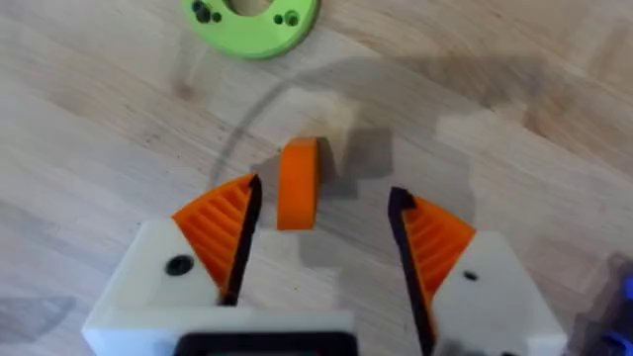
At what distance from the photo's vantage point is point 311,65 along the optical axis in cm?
25.6

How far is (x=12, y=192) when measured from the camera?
0.933 feet

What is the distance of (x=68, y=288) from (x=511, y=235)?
35.9 cm

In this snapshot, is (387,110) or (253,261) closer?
(387,110)

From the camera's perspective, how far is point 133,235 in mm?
289

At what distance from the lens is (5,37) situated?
25.9cm

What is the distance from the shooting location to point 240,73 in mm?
259

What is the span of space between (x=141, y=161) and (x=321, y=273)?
0.536ft

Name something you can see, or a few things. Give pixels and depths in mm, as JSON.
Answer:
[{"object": "wedge", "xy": [298, 184], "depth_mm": 200}]

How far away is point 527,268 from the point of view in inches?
11.03

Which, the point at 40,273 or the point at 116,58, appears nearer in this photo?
the point at 116,58

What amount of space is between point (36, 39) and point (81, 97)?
49mm

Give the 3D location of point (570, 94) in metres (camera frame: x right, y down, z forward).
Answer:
(0.174, -0.055, 0.253)

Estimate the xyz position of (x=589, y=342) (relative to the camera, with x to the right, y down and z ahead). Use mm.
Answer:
(216, 137, 291)

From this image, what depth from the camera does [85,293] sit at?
30.0 cm

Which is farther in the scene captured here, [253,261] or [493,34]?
[253,261]

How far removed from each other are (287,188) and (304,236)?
9.3 centimetres

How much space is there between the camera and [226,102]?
26.3 cm
